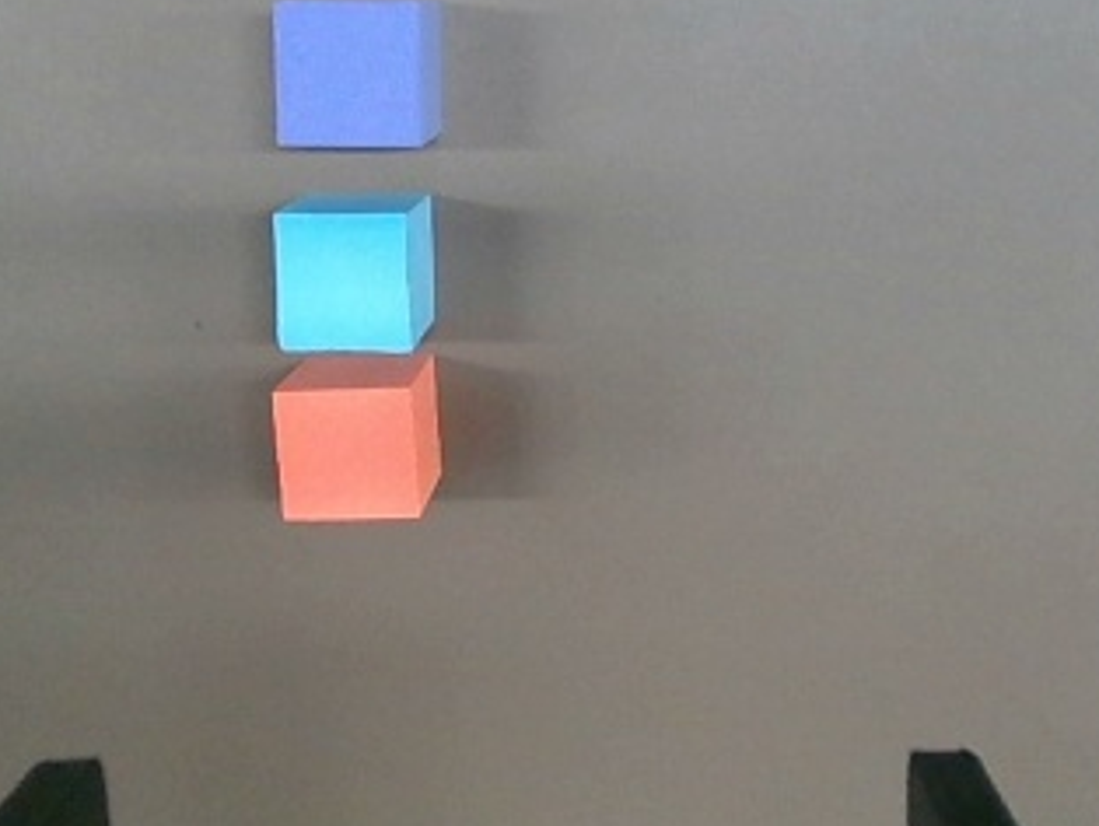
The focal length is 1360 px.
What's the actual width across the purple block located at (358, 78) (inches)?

2.7 inches

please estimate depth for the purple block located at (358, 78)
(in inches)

22.0 inches

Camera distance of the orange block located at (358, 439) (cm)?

59.4 centimetres

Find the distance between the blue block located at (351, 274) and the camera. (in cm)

57.7 centimetres

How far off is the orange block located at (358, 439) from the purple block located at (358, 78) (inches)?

6.2 inches

